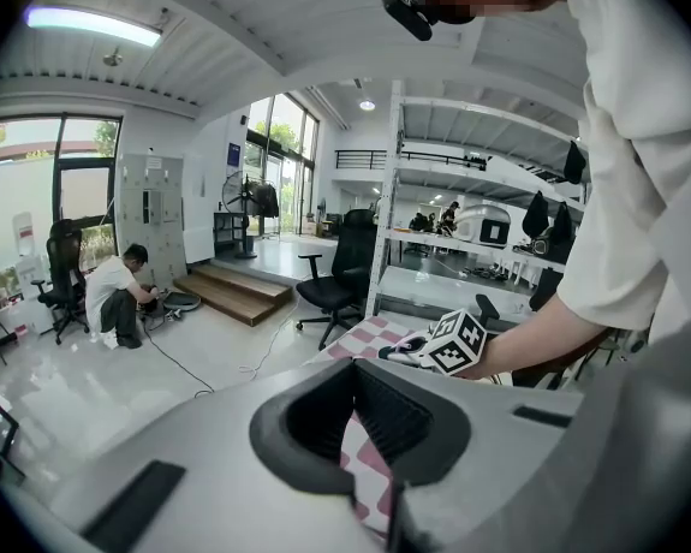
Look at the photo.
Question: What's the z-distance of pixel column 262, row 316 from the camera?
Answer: 173.9 centimeters

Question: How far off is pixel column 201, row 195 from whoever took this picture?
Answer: 242.2 centimeters

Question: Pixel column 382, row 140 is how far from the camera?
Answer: 567.0 centimeters

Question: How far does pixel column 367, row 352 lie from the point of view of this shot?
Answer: 60.1 centimeters

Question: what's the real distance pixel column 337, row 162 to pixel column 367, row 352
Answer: 787.7 centimeters

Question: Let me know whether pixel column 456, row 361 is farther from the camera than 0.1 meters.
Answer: yes

